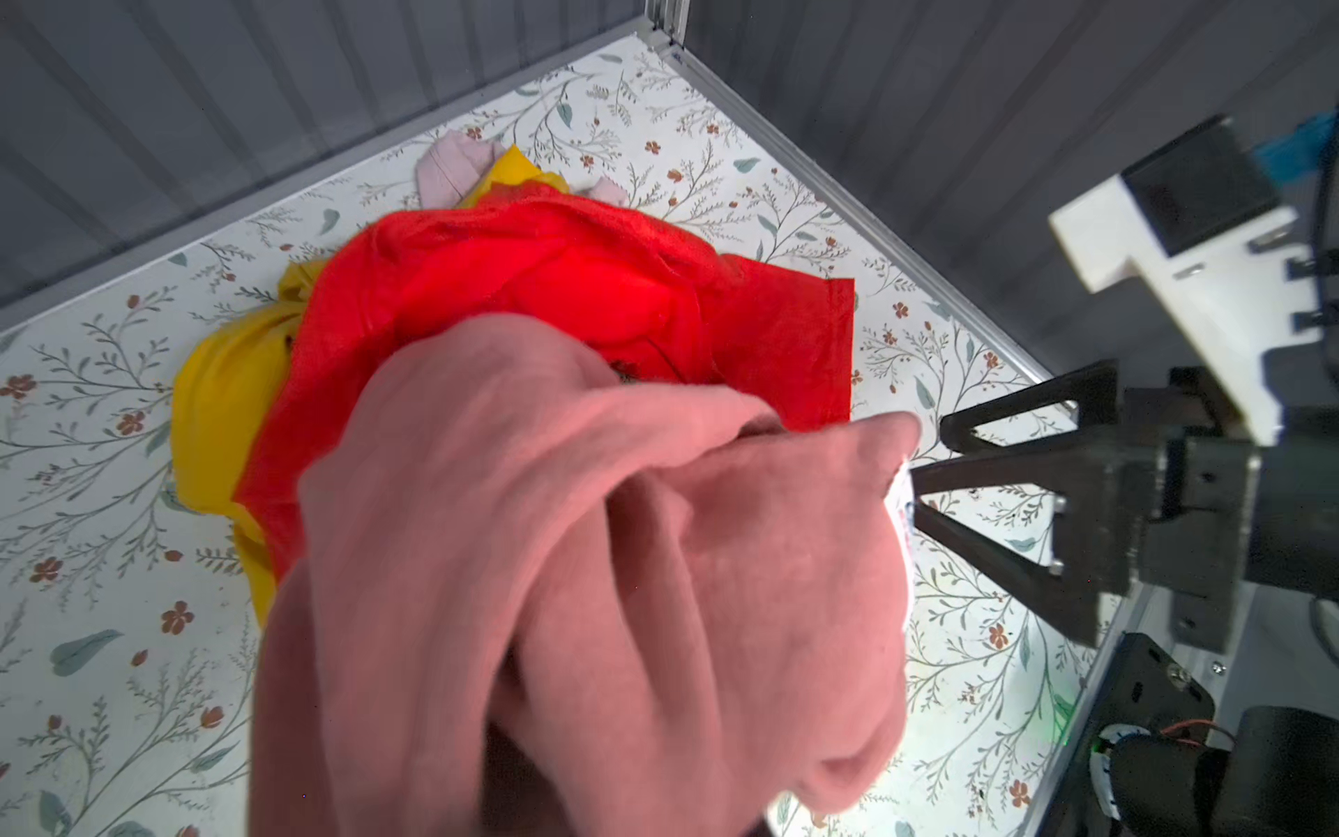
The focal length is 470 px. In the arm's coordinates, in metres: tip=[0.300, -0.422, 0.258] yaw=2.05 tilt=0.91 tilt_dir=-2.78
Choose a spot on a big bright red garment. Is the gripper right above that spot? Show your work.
Big bright red garment: at (685, 315)
Where the gripper would land: (614, 663)
Gap right in the image ≈ 0.038 m
Gap up in the image ≈ 0.200 m
Image right, in the arm's axes = (cos(yaw), sin(yaw)) = (cos(2.05), sin(2.05)) = (-0.461, 0.887)
Image up, in the arm's axes = (-sin(yaw), cos(yaw)) = (-0.887, -0.461)
Move = gap right · image right + gap up · image up = 0.038 · (-0.461, 0.887) + 0.200 · (-0.887, -0.461) = (-0.195, -0.058) m
Goal = tip + move = (0.300, -0.422) + (-0.195, -0.058) = (0.105, -0.480) m
Distance to move = √((-0.195)² + (-0.058)²) = 0.203 m
Lined up (within 0.02 m)? 0.203 ≥ 0.02, so no
